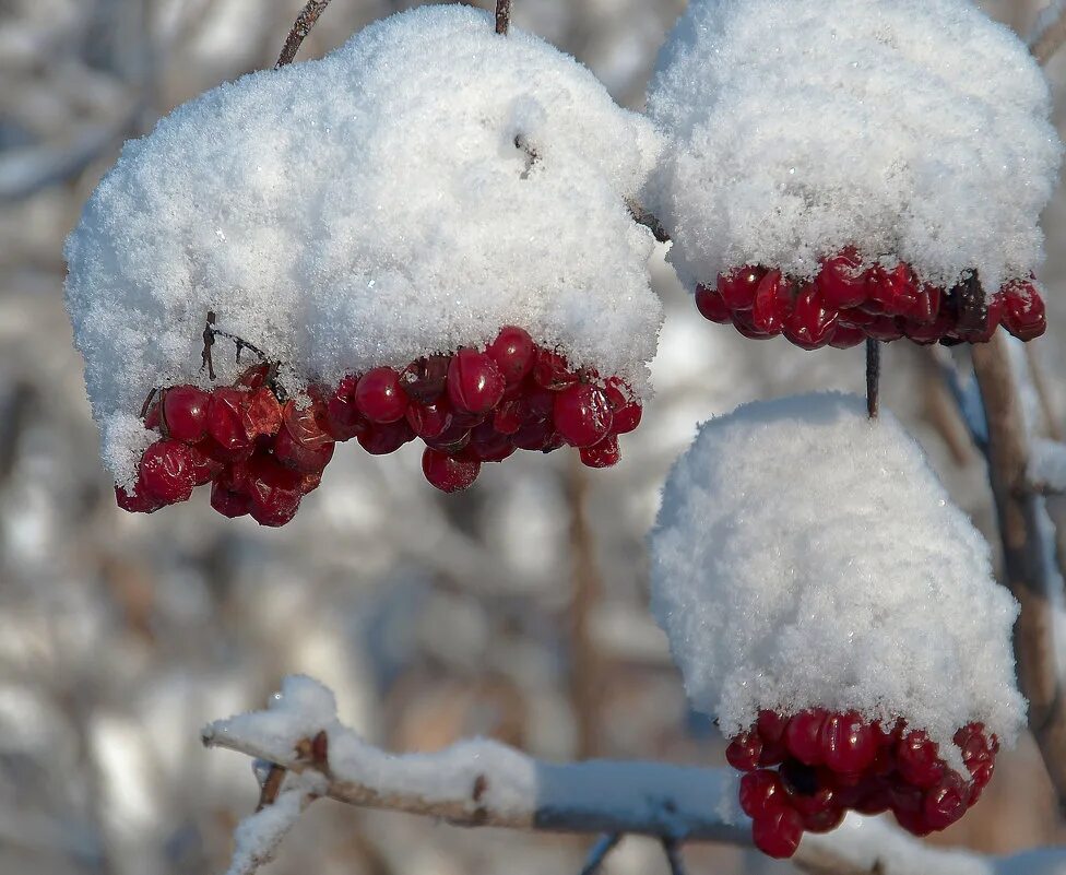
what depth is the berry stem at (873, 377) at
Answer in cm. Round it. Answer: approx. 32 centimeters
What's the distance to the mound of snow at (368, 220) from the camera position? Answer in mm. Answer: approx. 271 millimeters
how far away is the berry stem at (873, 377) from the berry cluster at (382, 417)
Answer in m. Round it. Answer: approx. 0.10 meters
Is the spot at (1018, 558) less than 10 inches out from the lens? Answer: no
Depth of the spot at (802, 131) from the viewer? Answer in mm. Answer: approx. 282 millimeters
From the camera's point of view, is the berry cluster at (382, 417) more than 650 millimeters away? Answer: no
